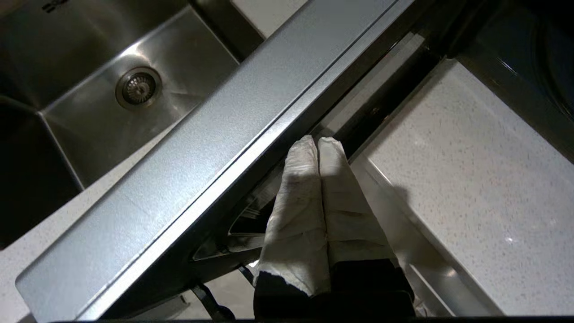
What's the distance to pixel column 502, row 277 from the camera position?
0.339 metres
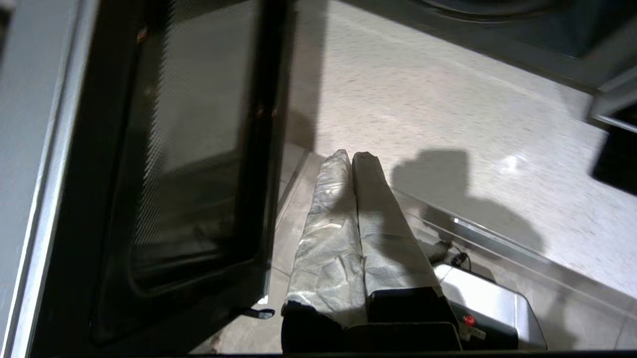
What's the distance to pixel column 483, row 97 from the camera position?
0.378 metres
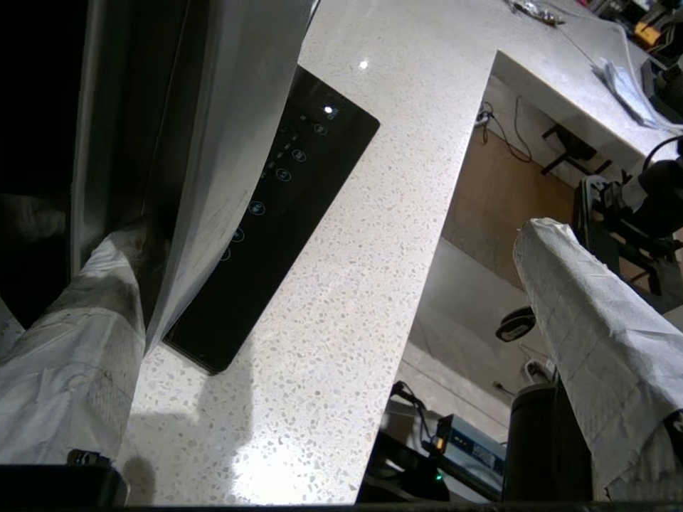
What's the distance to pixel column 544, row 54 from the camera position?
0.799 metres
